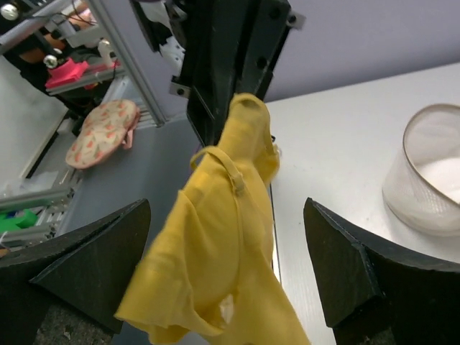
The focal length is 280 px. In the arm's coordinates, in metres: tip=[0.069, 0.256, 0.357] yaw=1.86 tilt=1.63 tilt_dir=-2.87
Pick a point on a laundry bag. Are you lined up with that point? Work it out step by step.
Laundry bag: at (424, 194)
Where the gripper would land if lowered straight down: (225, 206)
Offset right in the picture ≈ 0.211 m
Offset up in the picture ≈ 0.161 m
Picture right, in the arm's axes = (cos(yaw), sin(yaw)) = (cos(1.86), sin(1.86)) = (-0.285, 0.958)
Picture up, in the arm's axes = (-sin(yaw), cos(yaw)) = (-0.958, -0.285)
Move = offset right · picture right + offset up · picture up = 0.211 · (-0.285, 0.958) + 0.161 · (-0.958, -0.285) = (-0.214, 0.156) m
Target = tip + move = (0.069, 0.256) + (-0.214, 0.156) = (-0.145, 0.412) m
Distance to move = √((-0.214)² + 0.156²) = 0.265 m
Lined up (within 0.02 m)? 0.265 ≥ 0.02, so no
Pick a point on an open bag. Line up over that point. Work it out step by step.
Open bag: at (424, 180)
Where the gripper would land if lowered straight down: (225, 206)
Offset right in the picture ≈ 0.210 m
Offset up in the picture ≈ 0.168 m
Picture right, in the arm's axes = (cos(yaw), sin(yaw)) = (cos(1.86), sin(1.86)) = (-0.285, 0.958)
Picture up, in the arm's axes = (-sin(yaw), cos(yaw)) = (-0.958, -0.285)
Move = offset right · picture right + offset up · picture up = 0.210 · (-0.285, 0.958) + 0.168 · (-0.958, -0.285) = (-0.221, 0.153) m
Target = tip + move = (0.069, 0.256) + (-0.221, 0.153) = (-0.152, 0.409) m
Distance to move = √((-0.221)² + 0.153²) = 0.269 m
Already lined up (within 0.02 m)? 0.269 ≥ 0.02, so no
